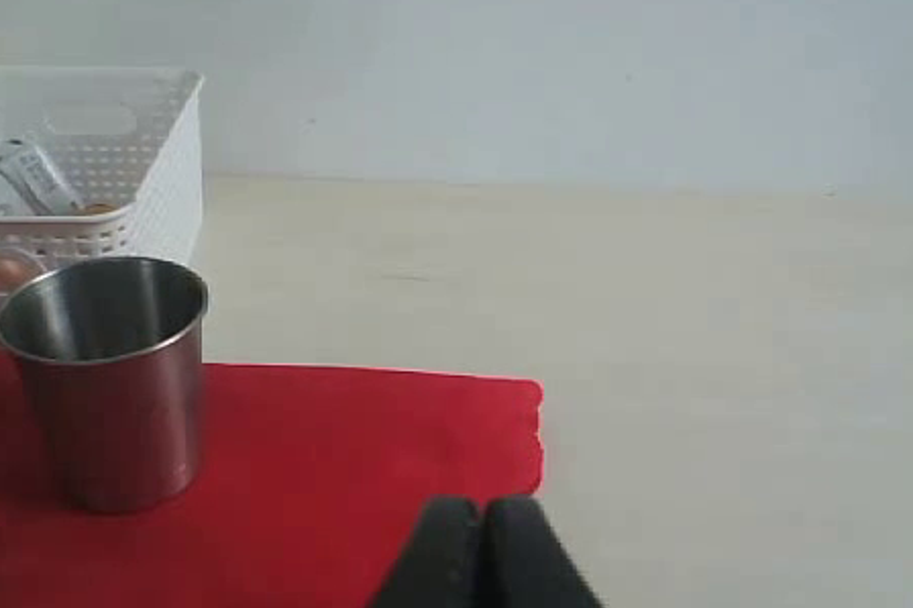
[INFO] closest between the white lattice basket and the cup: The cup
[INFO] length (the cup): 3.9 inches
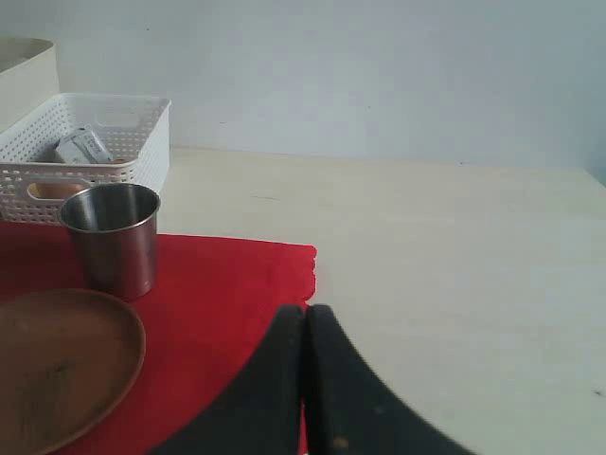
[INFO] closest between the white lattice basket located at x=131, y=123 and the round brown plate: The round brown plate
